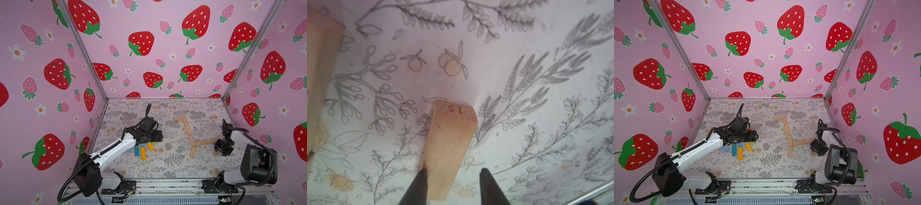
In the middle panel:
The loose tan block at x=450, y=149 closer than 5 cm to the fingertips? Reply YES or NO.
YES
